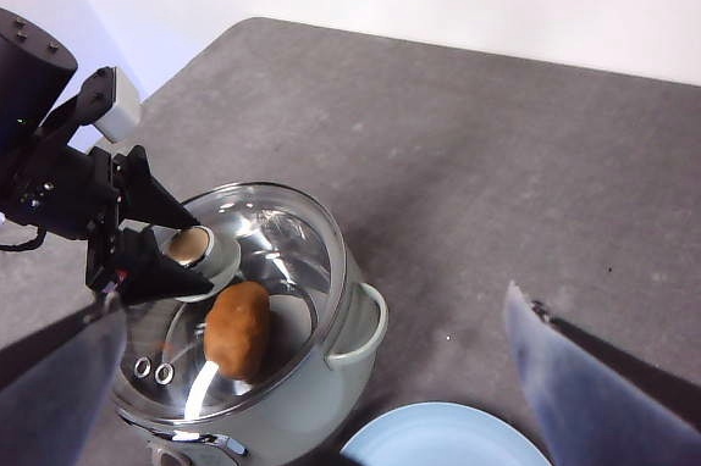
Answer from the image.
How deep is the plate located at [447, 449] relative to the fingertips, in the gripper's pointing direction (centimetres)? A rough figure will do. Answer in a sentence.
For the fingertips to be even with the plate located at [447, 449], the arm must advance 24cm.
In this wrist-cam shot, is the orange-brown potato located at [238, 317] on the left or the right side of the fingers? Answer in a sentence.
To grasp the orange-brown potato located at [238, 317], the jaws have to slide left.
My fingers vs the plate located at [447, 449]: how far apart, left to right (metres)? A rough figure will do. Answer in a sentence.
Measured sideways from the fingers, the position of the plate located at [447, 449] is 0.11m to the right.
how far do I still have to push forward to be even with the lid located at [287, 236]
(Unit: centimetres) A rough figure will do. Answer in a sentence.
Projected onto the approach axis, the distance from the fingertips to the lid located at [287, 236] comes to 38cm.
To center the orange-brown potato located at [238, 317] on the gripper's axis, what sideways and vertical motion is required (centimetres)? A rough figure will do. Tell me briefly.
Move the gripper 7cm to the left and 20cm down.
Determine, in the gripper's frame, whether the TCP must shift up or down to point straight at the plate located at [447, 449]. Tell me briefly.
Move the gripper down.
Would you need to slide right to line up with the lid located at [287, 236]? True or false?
false
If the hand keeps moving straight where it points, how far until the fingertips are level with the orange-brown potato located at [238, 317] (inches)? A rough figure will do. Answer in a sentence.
The approach depth from the fingertips to the orange-brown potato located at [238, 317] is about 12in.
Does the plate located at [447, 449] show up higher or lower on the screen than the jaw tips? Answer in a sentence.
The plate located at [447, 449] is lower in the image.
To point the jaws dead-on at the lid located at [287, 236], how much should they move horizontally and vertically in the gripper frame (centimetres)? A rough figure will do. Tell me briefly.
Move 3cm to the left and 16cm down.
